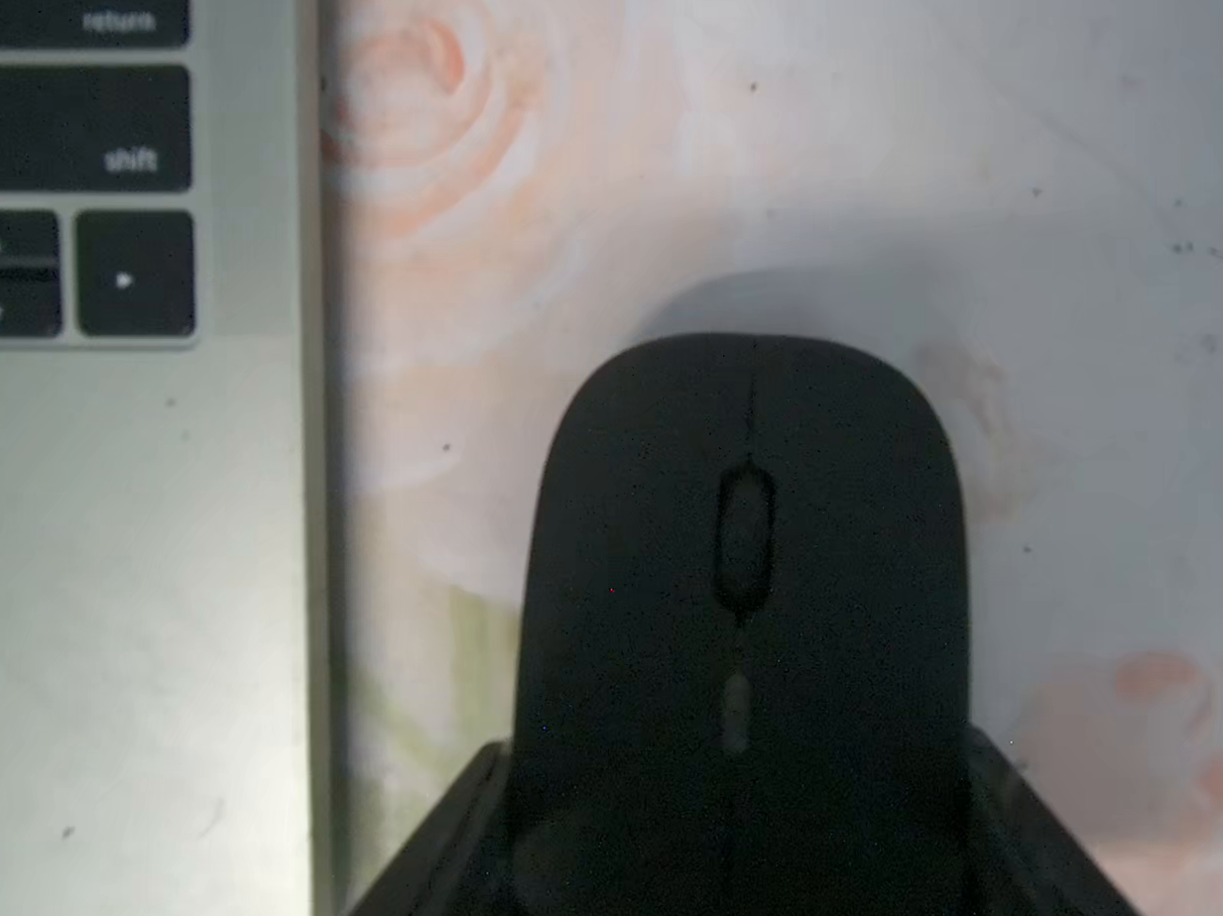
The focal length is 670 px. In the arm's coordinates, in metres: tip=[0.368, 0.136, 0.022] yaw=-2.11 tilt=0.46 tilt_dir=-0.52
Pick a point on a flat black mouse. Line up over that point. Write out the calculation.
Flat black mouse: pixel (742, 534)
Spot straight below the gripper: (715, 726)
Gap right in the picture ≈ 0.003 m
Gap up in the picture ≈ 0.033 m
Picture right, in the arm's axes = (cos(yaw), sin(yaw)) = (cos(-2.11), sin(-2.11)) = (-0.513, -0.858)
Picture up, in the arm's axes = (-sin(yaw), cos(yaw)) = (0.858, -0.513)
Move = gap right * picture right + gap up * picture up = 0.003 * (-0.513, -0.858) + 0.033 * (0.858, -0.513) = (0.027, -0.020) m
New position = tip + move = (0.368, 0.136) + (0.027, -0.020) = (0.395, 0.116) m
Distance to move = sqrt(0.027^2 + (-0.020)^2) = 0.034 m
Already lined up (within 0.02 m)? 0.034 >= 0.02, so no
